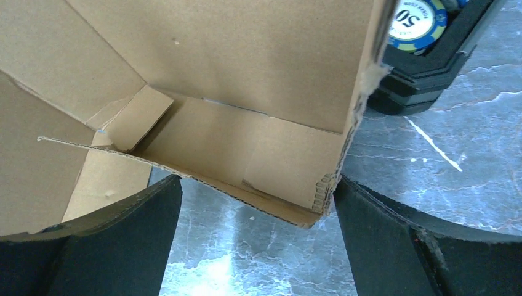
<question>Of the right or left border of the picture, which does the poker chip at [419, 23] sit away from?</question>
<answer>left</answer>
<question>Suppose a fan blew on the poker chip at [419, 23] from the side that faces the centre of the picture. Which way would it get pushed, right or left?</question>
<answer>right</answer>
